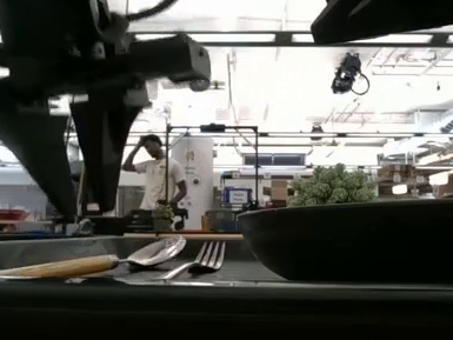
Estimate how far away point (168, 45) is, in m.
0.196
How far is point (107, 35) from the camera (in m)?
0.253
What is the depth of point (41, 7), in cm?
20.9
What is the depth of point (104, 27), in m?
0.253
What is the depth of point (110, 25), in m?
0.253
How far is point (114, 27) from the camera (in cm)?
25.5
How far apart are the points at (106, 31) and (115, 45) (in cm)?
1.1
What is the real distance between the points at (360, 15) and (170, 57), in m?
0.094
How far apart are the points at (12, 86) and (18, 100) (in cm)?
0.9
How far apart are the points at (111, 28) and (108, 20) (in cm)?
0.6
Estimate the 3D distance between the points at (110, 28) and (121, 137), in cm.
7.2
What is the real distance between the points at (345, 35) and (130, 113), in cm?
14.0
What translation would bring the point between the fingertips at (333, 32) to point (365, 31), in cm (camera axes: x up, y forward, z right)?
-0.5, -1.3, 1.2
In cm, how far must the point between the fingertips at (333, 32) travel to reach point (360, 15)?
1.8
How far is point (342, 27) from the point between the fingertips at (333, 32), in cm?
2.1
